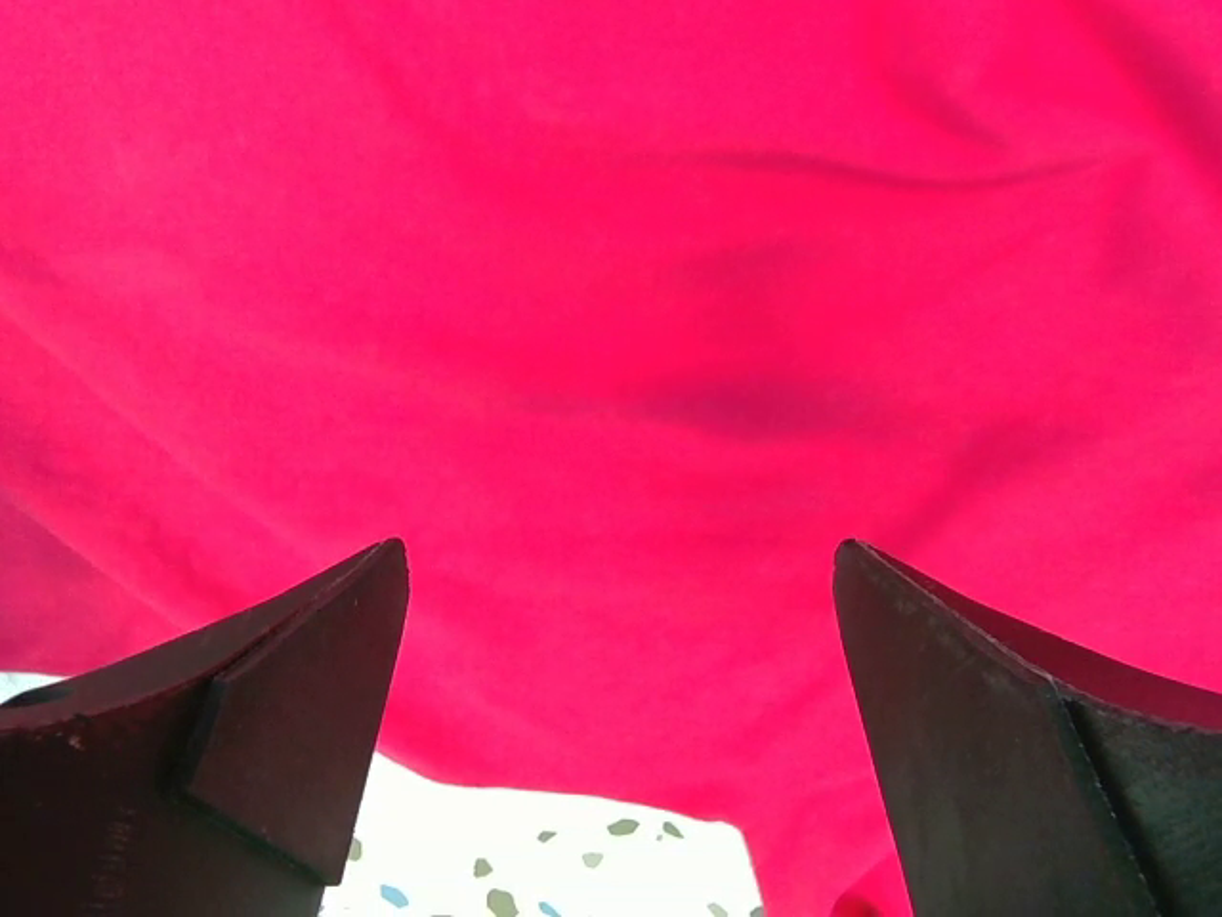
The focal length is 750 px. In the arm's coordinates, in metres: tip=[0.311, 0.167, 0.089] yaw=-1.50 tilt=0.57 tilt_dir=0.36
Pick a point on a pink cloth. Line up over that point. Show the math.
Pink cloth: pixel (621, 304)
Spot straight below the gripper: (668, 447)
Offset right in the picture ≈ -0.014 m
Offset up in the picture ≈ 0.041 m
Picture right, in the arm's axes = (cos(yaw), sin(yaw)) = (cos(-1.50), sin(-1.50)) = (0.071, -0.997)
Picture up, in the arm's axes = (-sin(yaw), cos(yaw)) = (0.997, 0.071)
Move = offset right * picture right + offset up * picture up = -0.014 * (0.071, -0.997) + 0.041 * (0.997, 0.071) = (0.040, 0.017) m
New position = tip + move = (0.311, 0.167) + (0.040, 0.017) = (0.351, 0.184) m
Distance to move = sqrt(0.040^2 + 0.017^2) = 0.043 m
Lined up already (within 0.02 m)? 0.043 >= 0.02, so no
